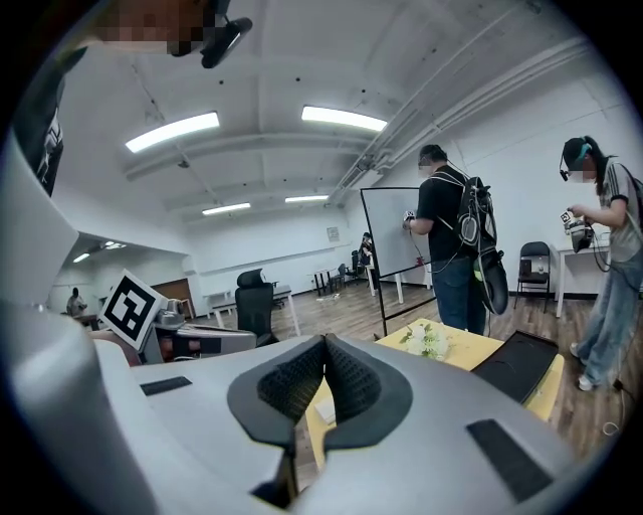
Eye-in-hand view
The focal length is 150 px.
| distant one of the surface at (223, 230), the surface at (376, 209) | the surface at (223, 230) |
| the whiteboard seen at (391, 235) camera range | 5 feet |
| the surface at (372, 214)/the surface at (303, 303) farther from lens | the surface at (303, 303) |
| depth at the surface at (257, 132) | 7 feet |
